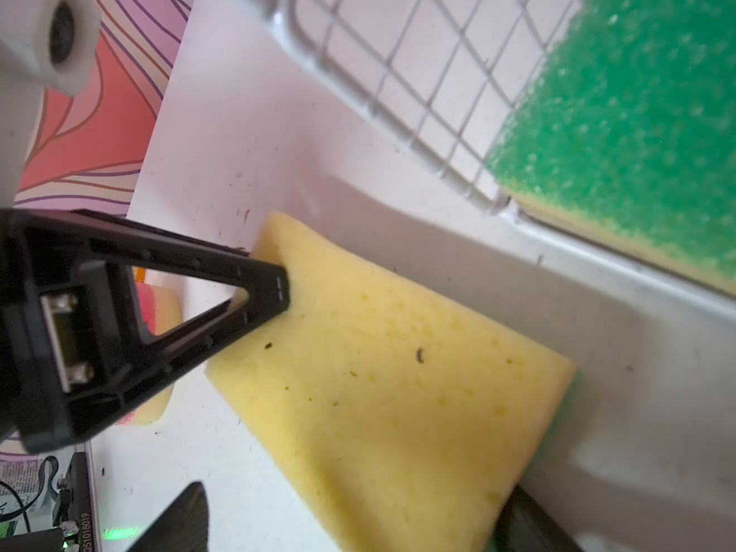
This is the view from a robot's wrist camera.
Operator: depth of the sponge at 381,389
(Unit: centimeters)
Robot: approx. 11.6 cm
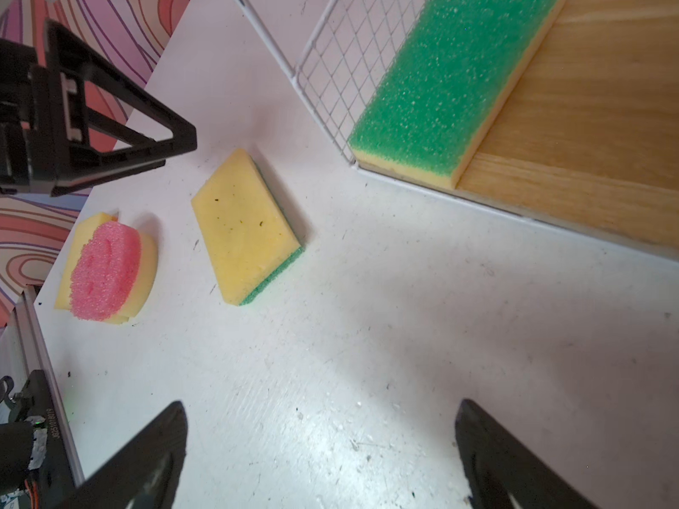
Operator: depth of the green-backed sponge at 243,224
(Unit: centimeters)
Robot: approx. 22.7 cm
